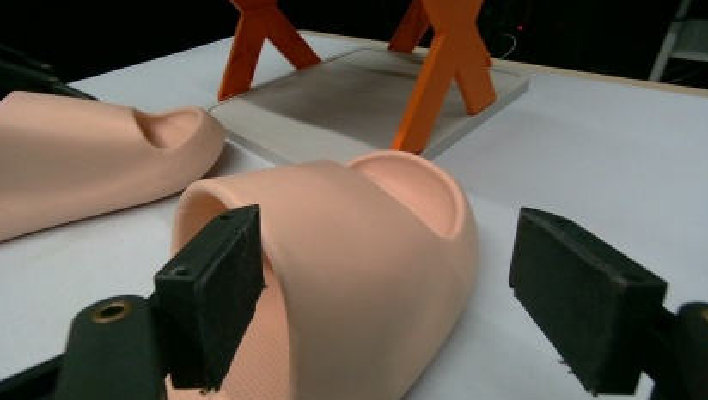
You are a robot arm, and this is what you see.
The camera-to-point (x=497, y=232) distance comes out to 22 cm.
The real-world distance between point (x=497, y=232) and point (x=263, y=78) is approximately 38 cm.
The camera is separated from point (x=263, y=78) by 49 cm.
